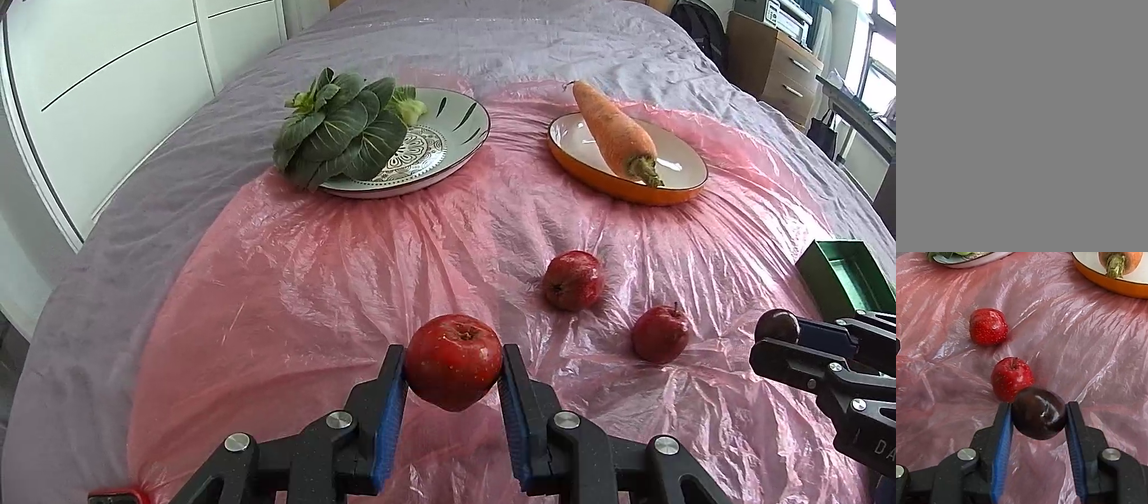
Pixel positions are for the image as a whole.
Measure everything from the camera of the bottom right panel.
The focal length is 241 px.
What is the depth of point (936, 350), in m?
0.215
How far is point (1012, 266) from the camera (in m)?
0.285
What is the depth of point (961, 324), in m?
0.233
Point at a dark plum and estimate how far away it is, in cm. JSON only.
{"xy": [1040, 413], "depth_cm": 10.2}
